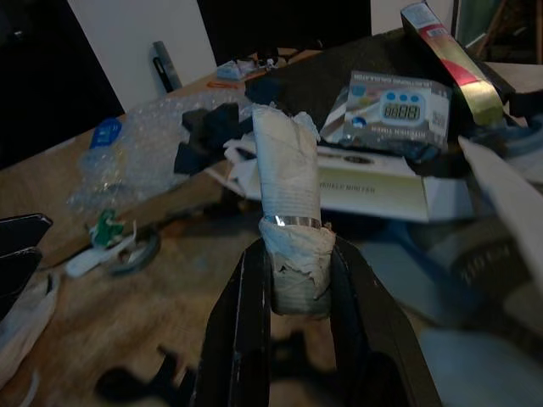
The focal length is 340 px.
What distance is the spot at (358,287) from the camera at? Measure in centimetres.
About 8.0 cm from the camera.
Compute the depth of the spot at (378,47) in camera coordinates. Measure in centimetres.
That's 36.4 cm.
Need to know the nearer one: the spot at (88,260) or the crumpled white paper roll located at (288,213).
The nearer one is the crumpled white paper roll located at (288,213).
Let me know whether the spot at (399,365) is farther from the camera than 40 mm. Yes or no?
yes
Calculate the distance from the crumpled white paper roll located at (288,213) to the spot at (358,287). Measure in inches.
~1.1 in
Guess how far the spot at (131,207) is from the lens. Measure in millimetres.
The camera is 333 mm from the spot at (131,207).
